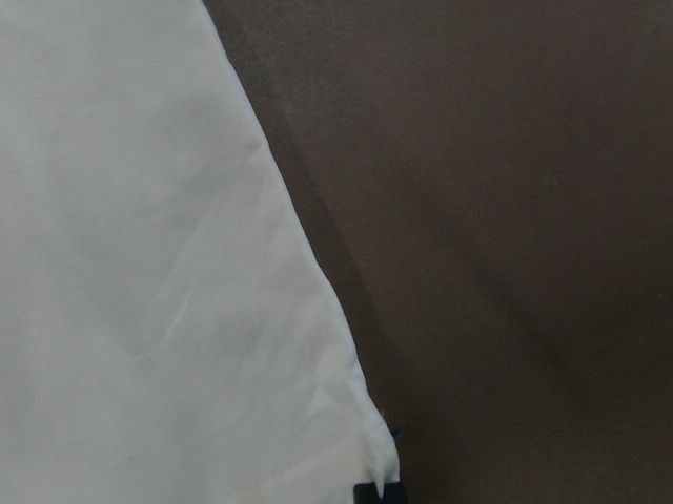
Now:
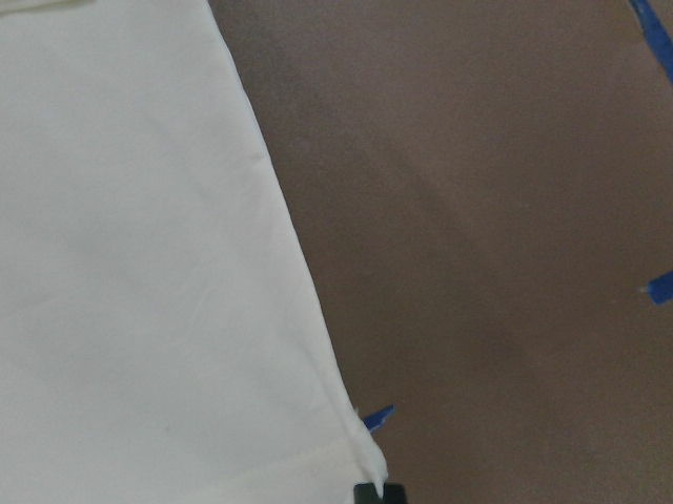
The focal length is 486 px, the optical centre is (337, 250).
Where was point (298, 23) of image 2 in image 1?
out of view
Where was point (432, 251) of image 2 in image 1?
[445, 239]
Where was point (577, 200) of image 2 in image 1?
[613, 179]
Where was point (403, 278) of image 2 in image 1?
[411, 272]
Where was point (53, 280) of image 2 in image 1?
out of view
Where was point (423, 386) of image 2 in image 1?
[437, 404]
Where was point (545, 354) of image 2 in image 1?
[582, 362]
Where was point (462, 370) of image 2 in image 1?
[484, 383]
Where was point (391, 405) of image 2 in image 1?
[399, 429]
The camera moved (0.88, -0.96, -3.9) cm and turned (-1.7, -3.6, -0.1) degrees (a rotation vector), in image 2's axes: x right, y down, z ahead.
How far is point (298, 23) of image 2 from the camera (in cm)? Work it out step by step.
In image 1: out of view, so can't triangulate
Depth ≈ 22.8 cm
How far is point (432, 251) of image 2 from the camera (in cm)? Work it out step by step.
In image 1: (445, 239)
Lens distortion: small
Corrected for the turn = (445, 239) rotated by (1.7, 3.6, 0.1) degrees = (478, 224)
Shift in x = 478 - 432 = 46 px
Pixels from centre = 478 - 337 = 141 px
Depth = (focal length × move right - pixels from centre × move ahead) / shift = (486 × 0.88 - 141 × (-3.9)) / 46 = (427.68 - (-549.9)) / 46 = 977.58 / 46 = 21.3 cm
